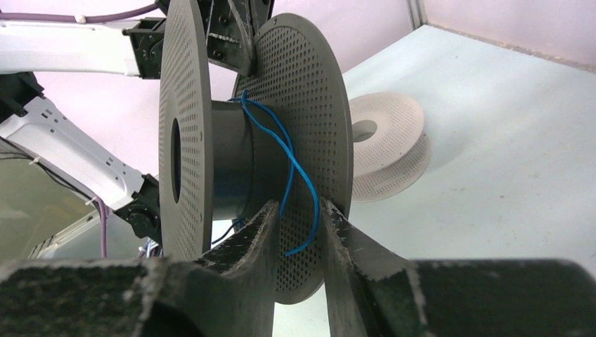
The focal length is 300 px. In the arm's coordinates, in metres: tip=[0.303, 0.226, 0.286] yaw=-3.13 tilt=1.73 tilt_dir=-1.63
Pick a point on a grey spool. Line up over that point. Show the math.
Grey spool: pixel (296, 82)
Going straight down, the gripper lands: below the image
Offset right in the image: about 0.011 m
Offset up in the image: about 0.069 m
Image right, in the arm's axes = (cos(yaw), sin(yaw)) = (cos(-3.13), sin(-3.13)) = (-1.000, -0.012)
Image up, in the arm's axes = (-sin(yaw), cos(yaw)) = (0.012, -1.000)
Move = offset right * image right + offset up * image up = 0.011 * (-1.000, -0.012) + 0.069 * (0.012, -1.000) = (-0.010, -0.069) m
Goal = tip + move = (0.303, 0.226) + (-0.010, -0.069) = (0.293, 0.157) m
Distance to move = sqrt((-0.010)^2 + (-0.069)^2) = 0.070 m
Lined up to begin with (within 0.02 m)? 0.070 >= 0.02, so no
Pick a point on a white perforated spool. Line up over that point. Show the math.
White perforated spool: pixel (391, 109)
Going straight down, the gripper lands: below the image
Offset right in the image: about 0.080 m
Offset up in the image: about 0.343 m
Image right, in the arm's axes = (cos(yaw), sin(yaw)) = (cos(-3.13), sin(-3.13)) = (-1.000, -0.012)
Image up, in the arm's axes = (-sin(yaw), cos(yaw)) = (0.012, -1.000)
Move = offset right * image right + offset up * image up = 0.080 * (-1.000, -0.012) + 0.343 * (0.012, -1.000) = (-0.076, -0.344) m
Goal = tip + move = (0.303, 0.226) + (-0.076, -0.344) = (0.227, -0.118) m
Distance to move = sqrt((-0.076)^2 + (-0.344)^2) = 0.352 m
Lined up to begin with (within 0.02 m)? 0.352 >= 0.02, so no
